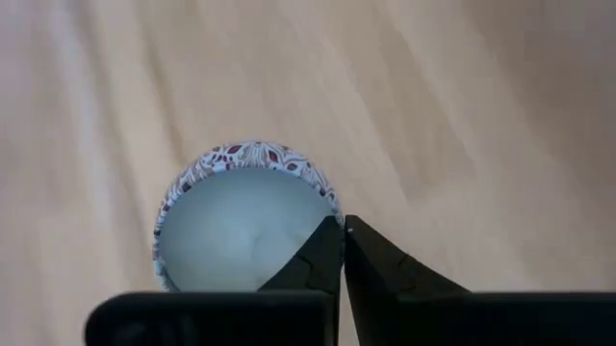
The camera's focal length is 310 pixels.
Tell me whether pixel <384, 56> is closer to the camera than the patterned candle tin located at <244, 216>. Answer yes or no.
no
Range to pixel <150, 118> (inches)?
approx. 9.6 in
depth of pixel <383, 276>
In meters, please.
approx. 0.064 m
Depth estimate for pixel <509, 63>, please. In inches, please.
approx. 8.0 in
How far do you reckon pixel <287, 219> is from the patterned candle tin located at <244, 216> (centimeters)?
approx. 1.5 cm
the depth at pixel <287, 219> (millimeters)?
approx. 109 mm
